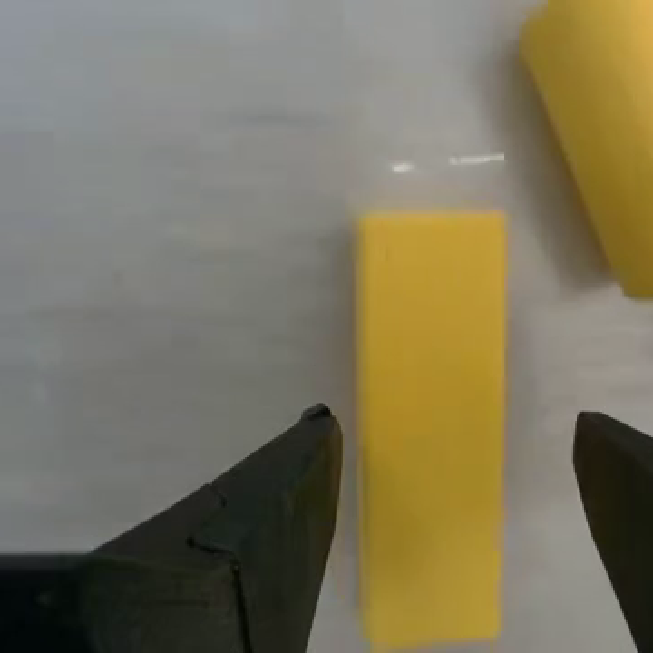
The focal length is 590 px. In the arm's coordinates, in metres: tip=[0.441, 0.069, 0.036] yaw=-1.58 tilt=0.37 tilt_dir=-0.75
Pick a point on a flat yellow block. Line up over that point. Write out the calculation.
Flat yellow block: at (430, 436)
Where the gripper would land: (459, 432)
Error right in the picture ≈ -0.006 m
Error up in the picture ≈ 0.000 m
Picture right, in the arm's axes = (cos(yaw), sin(yaw)) = (cos(-1.58), sin(-1.58)) = (-0.009, -1.000)
Picture up, in the arm's axes = (-sin(yaw), cos(yaw)) = (1.000, -0.009)
Move = error right × picture right + error up × picture up = -0.006 × (-0.009, -1.000) + 0.000 × (1.000, -0.009) = (0.000, 0.006) m
Target = tip + move = (0.441, 0.069) + (0.000, 0.006) = (0.441, 0.075) m
Distance to move = √(0.000² + 0.006²) = 0.006 m
Lined up before moving (within 0.02 m)? 0.006 < 0.02, so yes
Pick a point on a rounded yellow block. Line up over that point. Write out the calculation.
Rounded yellow block: at (643, 142)
Where the gripper would land: (459, 432)
Error right in the picture ≈ 0.031 m
Error up in the picture ≈ 0.053 m
Picture right, in the arm's axes = (cos(yaw), sin(yaw)) = (cos(-1.58), sin(-1.58)) = (-0.009, -1.000)
Picture up, in the arm's axes = (-sin(yaw), cos(yaw)) = (1.000, -0.009)
Move = error right × picture right + error up × picture up = 0.031 × (-0.009, -1.000) + 0.053 × (1.000, -0.009) = (0.053, -0.031) m
Target = tip + move = (0.441, 0.069) + (0.053, -0.031) = (0.494, 0.038) m
Distance to move = √(0.053² + (-0.031)²) = 0.061 m
Lined up before moving (within 0.02 m)? 0.061 ≥ 0.02, so no
